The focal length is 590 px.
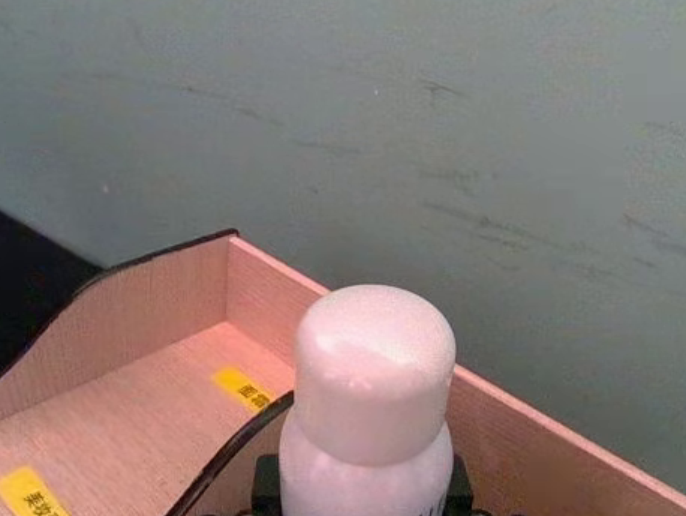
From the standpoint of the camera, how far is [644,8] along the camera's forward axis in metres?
0.239

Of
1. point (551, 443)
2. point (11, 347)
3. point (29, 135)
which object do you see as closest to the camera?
point (551, 443)

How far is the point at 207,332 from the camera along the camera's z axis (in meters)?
0.324

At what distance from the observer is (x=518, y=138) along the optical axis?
0.931ft

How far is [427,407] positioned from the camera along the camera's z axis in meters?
0.119

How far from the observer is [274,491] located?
0.468 feet

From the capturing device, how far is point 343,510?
12.5 centimetres

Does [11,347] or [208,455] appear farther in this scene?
[11,347]

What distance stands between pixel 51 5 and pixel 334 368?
44.4cm

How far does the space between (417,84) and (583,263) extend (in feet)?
0.395

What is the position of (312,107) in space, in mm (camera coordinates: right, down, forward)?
(-18, -86, 343)

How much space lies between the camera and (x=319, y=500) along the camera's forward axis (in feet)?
0.417

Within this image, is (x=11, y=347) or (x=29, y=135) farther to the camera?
(x=29, y=135)

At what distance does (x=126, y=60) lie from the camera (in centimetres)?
41.7

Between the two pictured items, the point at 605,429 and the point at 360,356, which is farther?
the point at 605,429

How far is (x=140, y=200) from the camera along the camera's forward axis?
0.465m

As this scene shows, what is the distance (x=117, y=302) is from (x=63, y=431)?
61 millimetres

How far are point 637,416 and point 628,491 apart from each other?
0.110m

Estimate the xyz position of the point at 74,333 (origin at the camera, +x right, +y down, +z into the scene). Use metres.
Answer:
(-0.121, 0.034, 0.261)

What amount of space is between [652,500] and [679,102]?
155mm

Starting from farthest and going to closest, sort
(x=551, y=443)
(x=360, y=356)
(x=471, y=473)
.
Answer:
(x=471, y=473) → (x=551, y=443) → (x=360, y=356)

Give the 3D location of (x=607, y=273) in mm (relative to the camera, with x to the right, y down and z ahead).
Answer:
(125, 8, 281)

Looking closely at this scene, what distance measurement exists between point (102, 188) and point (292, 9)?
247 mm
